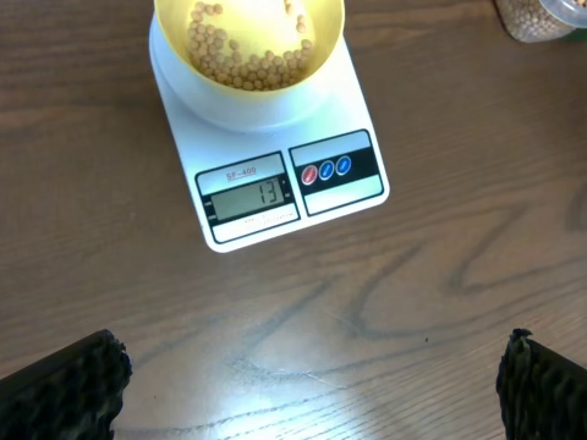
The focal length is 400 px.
- depth of pixel [130, 297]: 304 mm
- display (x, y): [250, 194]
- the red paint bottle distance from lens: no red paint bottle in this image
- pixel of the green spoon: no green spoon visible
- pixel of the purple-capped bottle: not visible
